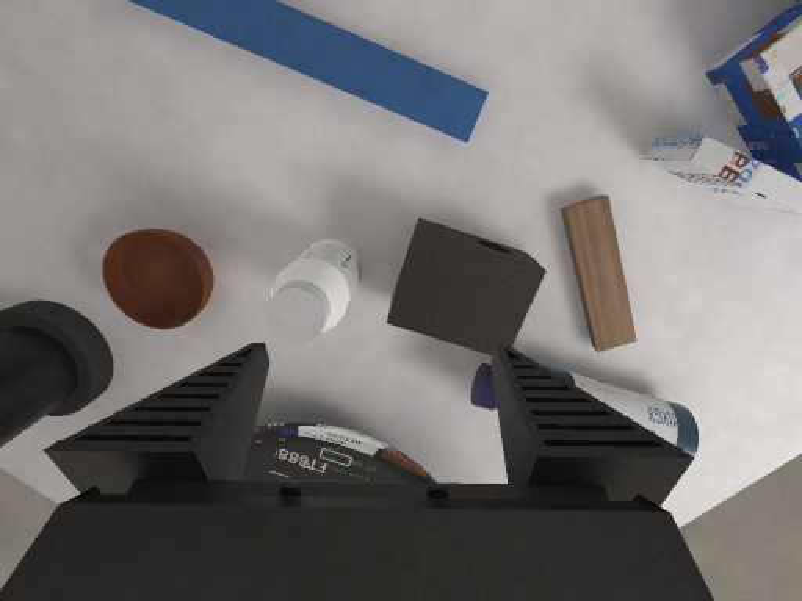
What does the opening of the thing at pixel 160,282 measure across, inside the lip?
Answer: 2.6 inches
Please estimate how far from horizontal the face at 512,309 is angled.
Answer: 0°
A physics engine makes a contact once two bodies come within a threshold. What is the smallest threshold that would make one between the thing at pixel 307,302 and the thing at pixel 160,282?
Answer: 2.4 inches
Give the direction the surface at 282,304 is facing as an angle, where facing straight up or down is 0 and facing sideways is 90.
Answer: 0°
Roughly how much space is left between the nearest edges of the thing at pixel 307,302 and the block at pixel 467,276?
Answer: 1.0 inches
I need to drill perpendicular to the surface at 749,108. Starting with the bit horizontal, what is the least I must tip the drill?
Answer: 0°
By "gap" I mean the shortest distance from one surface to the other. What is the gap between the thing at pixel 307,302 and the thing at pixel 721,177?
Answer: 7.5 inches
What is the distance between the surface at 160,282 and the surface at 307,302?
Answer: 6.1 inches
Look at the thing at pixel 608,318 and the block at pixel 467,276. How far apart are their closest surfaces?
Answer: 1.1 inches
